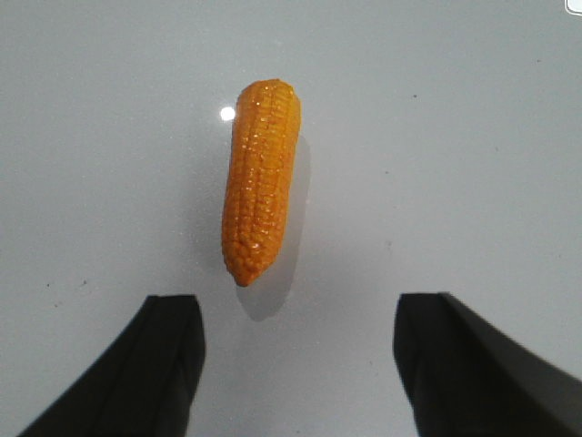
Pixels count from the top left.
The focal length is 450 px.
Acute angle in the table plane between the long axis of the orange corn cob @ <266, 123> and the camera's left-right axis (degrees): 84 deg
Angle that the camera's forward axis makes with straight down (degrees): 19 deg
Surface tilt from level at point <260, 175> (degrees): 8 deg
